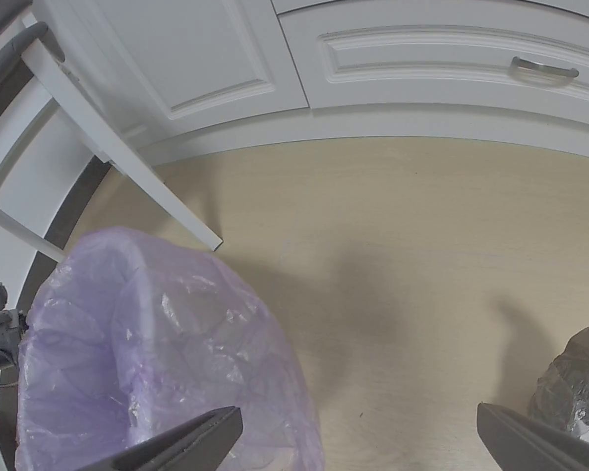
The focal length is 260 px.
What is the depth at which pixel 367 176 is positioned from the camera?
45.0 cm

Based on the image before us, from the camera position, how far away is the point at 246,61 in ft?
1.439

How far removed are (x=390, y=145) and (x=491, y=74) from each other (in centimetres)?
22.2

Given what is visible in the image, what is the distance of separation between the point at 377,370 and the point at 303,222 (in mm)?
266

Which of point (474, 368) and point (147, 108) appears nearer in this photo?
point (474, 368)

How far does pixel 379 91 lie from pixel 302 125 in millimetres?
180

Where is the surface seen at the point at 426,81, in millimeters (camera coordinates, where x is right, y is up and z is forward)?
(199, 262, 359)

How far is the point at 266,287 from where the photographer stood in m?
0.400

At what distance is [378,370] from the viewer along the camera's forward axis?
271 mm

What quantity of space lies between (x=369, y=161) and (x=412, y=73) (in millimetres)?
174

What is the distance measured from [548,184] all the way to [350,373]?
0.450m

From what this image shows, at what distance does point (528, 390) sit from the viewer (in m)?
0.180

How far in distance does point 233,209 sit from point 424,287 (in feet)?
1.283

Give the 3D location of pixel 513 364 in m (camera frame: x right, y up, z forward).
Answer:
(0.253, -0.145, 0.204)

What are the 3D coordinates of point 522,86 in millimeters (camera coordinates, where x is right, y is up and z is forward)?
(334, 257, 282)

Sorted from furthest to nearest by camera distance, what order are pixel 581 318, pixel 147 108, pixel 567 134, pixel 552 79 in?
1. pixel 147 108
2. pixel 567 134
3. pixel 552 79
4. pixel 581 318

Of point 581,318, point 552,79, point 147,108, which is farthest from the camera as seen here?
point 147,108

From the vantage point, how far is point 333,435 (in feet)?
0.813

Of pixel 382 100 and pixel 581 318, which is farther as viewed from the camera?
pixel 382 100

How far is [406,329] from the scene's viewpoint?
0.285m

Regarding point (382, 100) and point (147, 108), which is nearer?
point (382, 100)

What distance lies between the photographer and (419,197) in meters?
0.386

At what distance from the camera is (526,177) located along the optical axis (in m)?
0.329
